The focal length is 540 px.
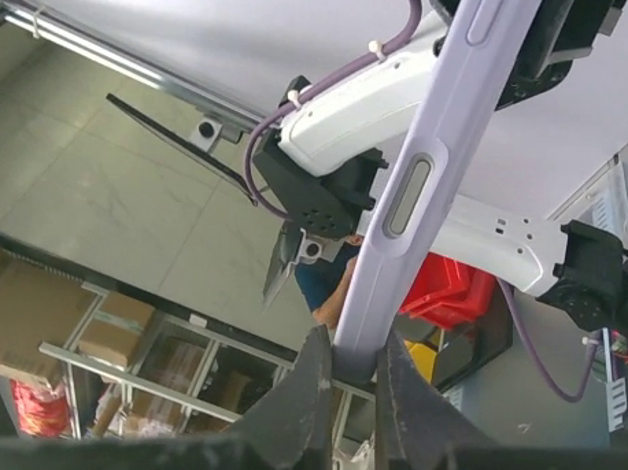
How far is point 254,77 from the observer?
0.85m

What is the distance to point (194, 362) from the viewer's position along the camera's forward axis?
2.85m

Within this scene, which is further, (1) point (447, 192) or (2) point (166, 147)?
(2) point (166, 147)

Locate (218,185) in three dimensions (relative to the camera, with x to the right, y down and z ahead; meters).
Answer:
(-0.553, -0.285, 3.239)

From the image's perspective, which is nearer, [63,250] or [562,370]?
[562,370]

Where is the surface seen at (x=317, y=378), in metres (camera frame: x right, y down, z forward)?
(0.001, 0.028, 0.102)

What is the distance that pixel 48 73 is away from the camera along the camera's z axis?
341.1 centimetres

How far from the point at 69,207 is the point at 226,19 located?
2.48 meters

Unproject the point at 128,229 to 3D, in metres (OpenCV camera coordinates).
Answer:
(-0.989, -0.024, 2.971)

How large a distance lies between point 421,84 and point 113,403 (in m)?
2.90

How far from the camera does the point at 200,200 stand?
3163 millimetres

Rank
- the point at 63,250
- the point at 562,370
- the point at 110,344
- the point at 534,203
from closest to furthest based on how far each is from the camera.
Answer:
the point at 562,370 < the point at 534,203 < the point at 110,344 < the point at 63,250

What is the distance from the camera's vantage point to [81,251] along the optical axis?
2.85 metres

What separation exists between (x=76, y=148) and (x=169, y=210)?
0.64 meters

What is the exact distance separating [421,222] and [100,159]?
3327mm

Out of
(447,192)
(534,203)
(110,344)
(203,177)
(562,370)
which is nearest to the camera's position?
(447,192)

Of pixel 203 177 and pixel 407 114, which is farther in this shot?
pixel 203 177

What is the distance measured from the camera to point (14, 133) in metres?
3.14

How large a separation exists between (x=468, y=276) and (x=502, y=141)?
8.97 inches

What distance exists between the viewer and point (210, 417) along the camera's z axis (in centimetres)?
278.9

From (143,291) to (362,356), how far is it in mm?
2846

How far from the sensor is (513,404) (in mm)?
725

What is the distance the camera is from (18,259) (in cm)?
277.7
